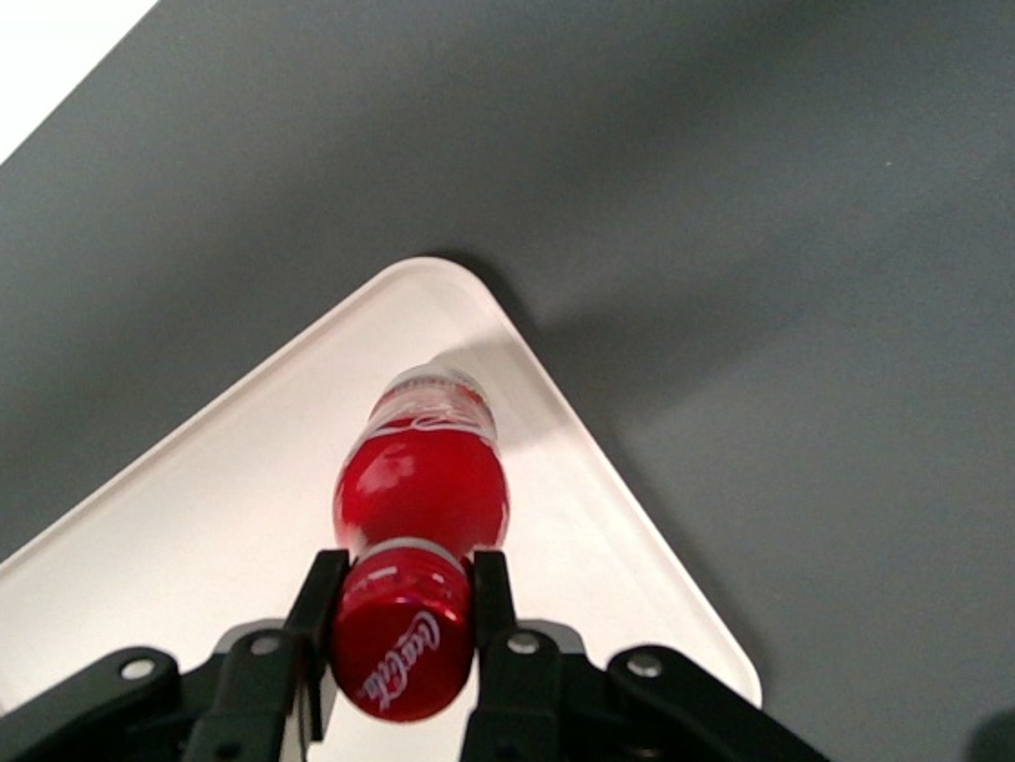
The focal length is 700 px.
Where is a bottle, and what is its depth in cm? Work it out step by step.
Location: (417, 495)
Opposite edges: (340, 545), (495, 547)
Apparent size = sqrt((495 - 340)^2 + (547 - 545)^2) = 155 px
Actual size: about 3.6 cm
Depth = focal length * actual size / apparent size = 700 * 3.6 / 155 = 16.3 cm
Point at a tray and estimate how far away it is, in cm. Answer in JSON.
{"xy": [187, 513], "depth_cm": 34.4}
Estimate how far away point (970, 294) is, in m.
0.28
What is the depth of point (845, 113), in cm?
27.8
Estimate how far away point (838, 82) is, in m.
0.28
